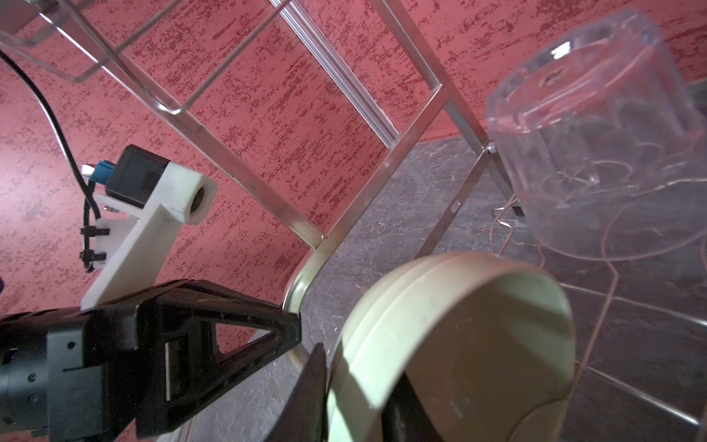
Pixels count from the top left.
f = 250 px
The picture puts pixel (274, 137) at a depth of fifty-eight centimetres.
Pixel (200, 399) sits fourteen centimetres from the camera.
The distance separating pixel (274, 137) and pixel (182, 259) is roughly thirty-two centimetres.
